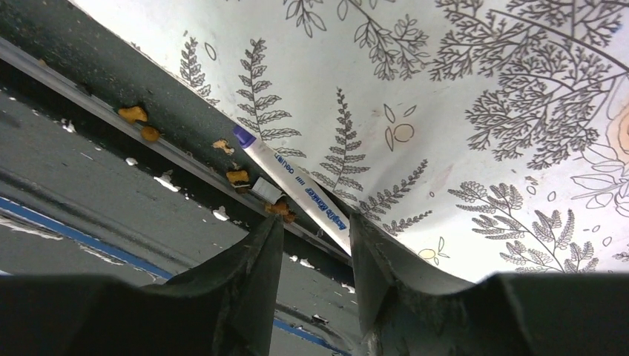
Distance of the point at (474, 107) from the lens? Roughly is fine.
I'd say 11 cm.
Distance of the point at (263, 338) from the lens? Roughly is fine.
I'd say 10 cm.
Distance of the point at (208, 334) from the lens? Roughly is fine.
I'd say 6 cm.
